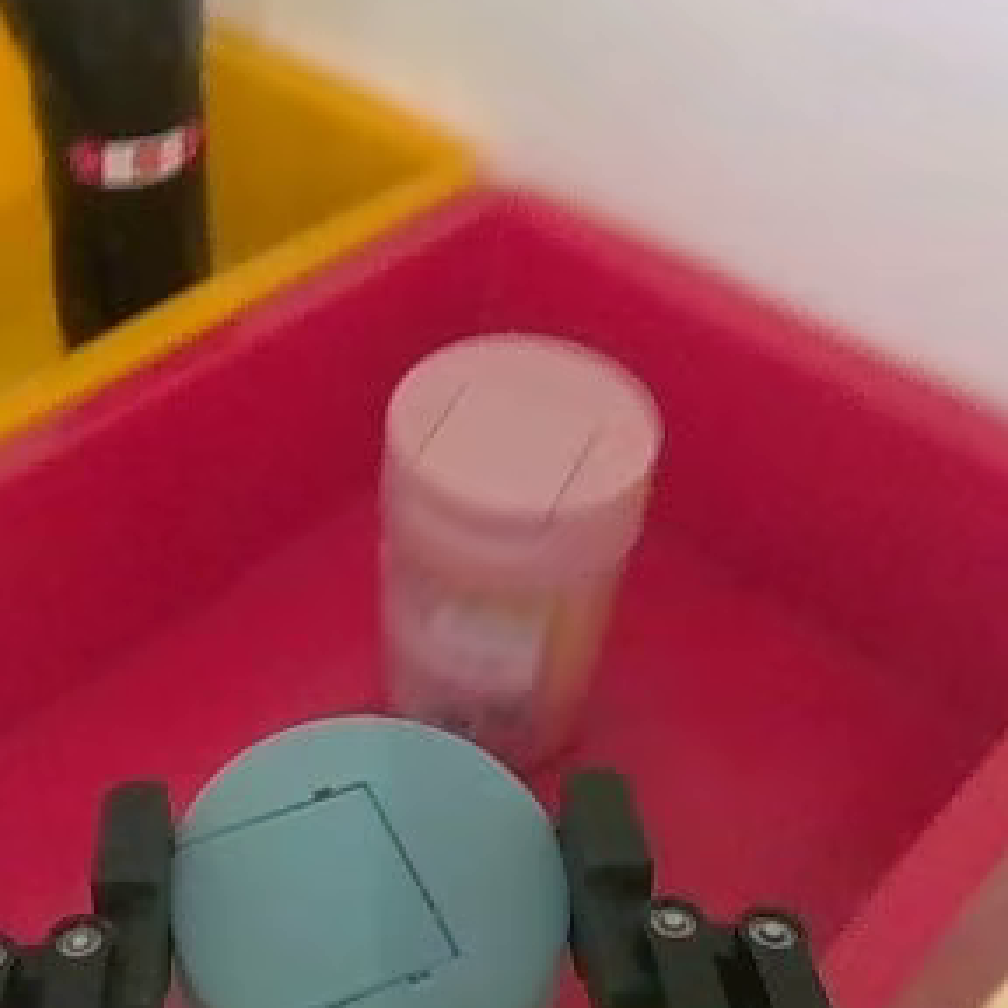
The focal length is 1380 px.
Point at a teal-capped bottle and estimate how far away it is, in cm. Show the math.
Pixel: (362, 946)
Edges: (173, 915), (568, 915)
Size in the image = 568 - 173 = 395 px
Real size ~ 4.3 cm
Depth = focal length * real size / size in the image = 1380 * 4.3 / 395 = 15.0 cm
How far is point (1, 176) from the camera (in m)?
0.429
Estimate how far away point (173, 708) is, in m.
0.300
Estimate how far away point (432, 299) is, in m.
0.324
